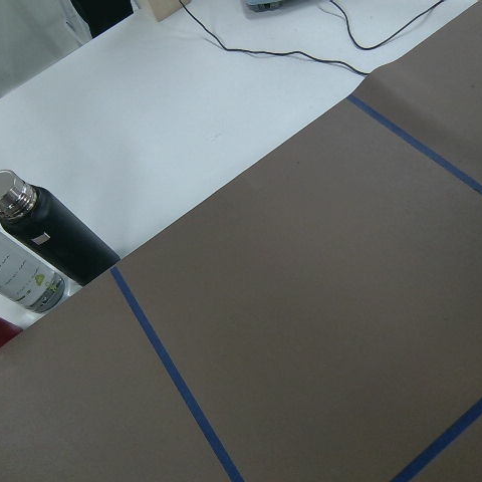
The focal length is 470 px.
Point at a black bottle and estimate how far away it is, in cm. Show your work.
Position in the image: (32, 215)
Endpoints: (28, 246), (64, 206)
Size in pixels = √((64 − 28)² + (246 − 206)²) = 54 px
True size ≈ 6.6 cm
Distance from the camera = focal length × true size / size in pixels = 470 × 6.6 / 54 = 57.4 cm
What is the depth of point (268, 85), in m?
0.872
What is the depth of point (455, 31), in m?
0.683
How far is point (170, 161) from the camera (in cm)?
82.8
